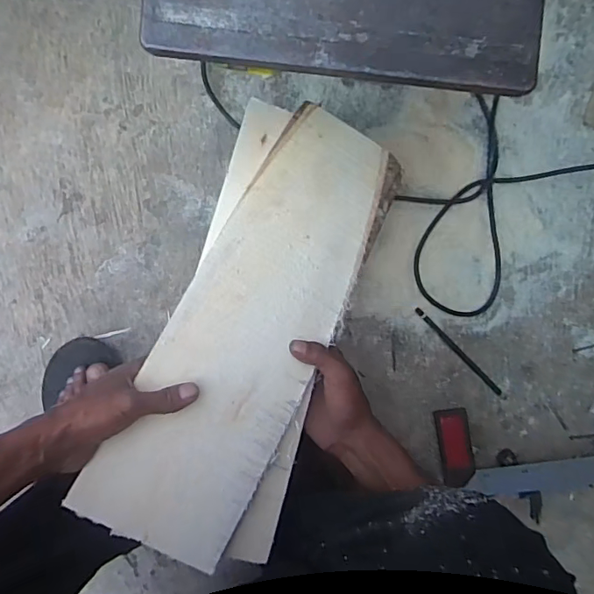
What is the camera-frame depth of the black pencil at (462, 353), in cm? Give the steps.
Edges: (415, 308), (501, 395)
Real size parallel to the image plane ~ 16.4 cm
Apparent size = sqrt((501 - 415)**2 + (395 - 308)**2) = 122 px
Focal length ~ 500 px
Distance from the camera = focal length * real size / apparent size = 500 * 16.4 / 122 = 67.2 cm
